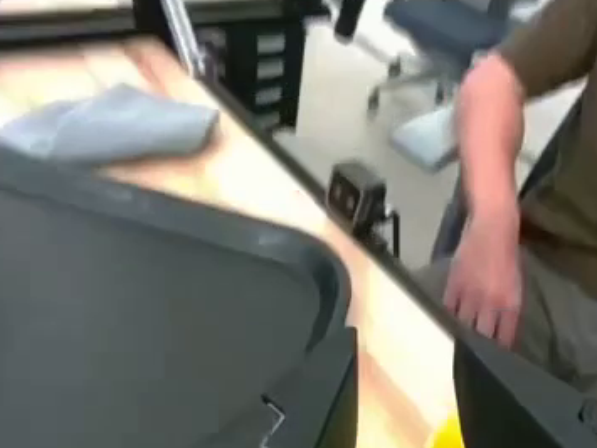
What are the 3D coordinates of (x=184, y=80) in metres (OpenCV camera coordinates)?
(-0.130, -0.165, 0.657)

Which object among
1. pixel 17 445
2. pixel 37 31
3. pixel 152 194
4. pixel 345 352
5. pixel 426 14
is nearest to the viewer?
pixel 345 352

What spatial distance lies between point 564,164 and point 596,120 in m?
0.064

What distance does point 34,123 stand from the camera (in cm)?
52.1

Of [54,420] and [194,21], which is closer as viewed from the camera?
[54,420]

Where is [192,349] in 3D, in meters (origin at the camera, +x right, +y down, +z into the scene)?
(-0.069, 0.083, 0.366)

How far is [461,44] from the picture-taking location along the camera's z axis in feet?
6.258

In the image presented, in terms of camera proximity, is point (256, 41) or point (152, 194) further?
point (256, 41)

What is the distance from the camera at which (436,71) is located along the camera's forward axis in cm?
227.8

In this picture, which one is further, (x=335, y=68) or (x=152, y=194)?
(x=335, y=68)

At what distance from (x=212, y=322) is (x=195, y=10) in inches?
20.27

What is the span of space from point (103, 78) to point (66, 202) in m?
0.235

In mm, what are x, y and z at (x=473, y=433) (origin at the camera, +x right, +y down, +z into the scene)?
(29, 35, 87)

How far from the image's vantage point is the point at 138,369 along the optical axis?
0.352m

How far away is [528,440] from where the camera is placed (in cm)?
6.6

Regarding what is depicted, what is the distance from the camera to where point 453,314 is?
419mm

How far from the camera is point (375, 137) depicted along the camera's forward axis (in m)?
2.068

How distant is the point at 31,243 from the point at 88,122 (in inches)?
5.74

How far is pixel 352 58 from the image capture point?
2525 millimetres

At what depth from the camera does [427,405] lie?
350mm

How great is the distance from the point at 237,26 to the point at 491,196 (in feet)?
1.466

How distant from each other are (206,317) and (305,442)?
1.102 feet

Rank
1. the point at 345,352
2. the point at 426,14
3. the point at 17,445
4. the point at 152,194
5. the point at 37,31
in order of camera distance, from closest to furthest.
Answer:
the point at 345,352
the point at 17,445
the point at 152,194
the point at 37,31
the point at 426,14
